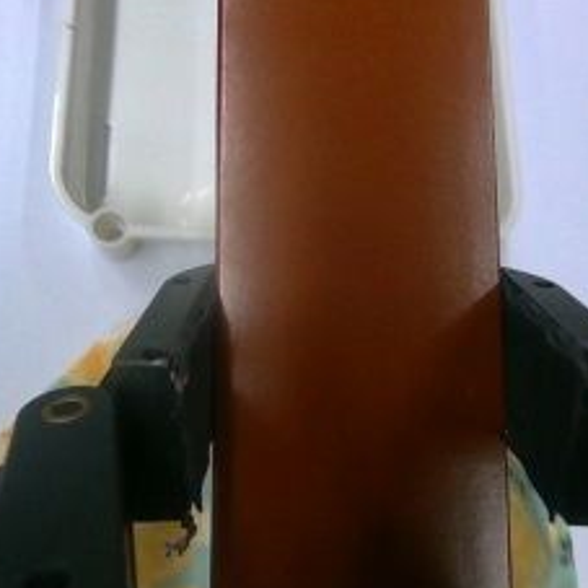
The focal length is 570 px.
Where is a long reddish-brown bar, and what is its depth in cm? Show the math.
Location: (358, 457)
Opposite edges: (221, 284), (496, 284)
Size in the image = 496 - 221 = 275 px
Actual size ≈ 4.0 cm
Distance = focal length · actual size / size in the image = 570 · 4.0 / 275 = 8.3 cm
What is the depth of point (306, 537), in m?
0.077
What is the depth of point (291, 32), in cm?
8.4
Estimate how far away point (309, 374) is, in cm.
7.8
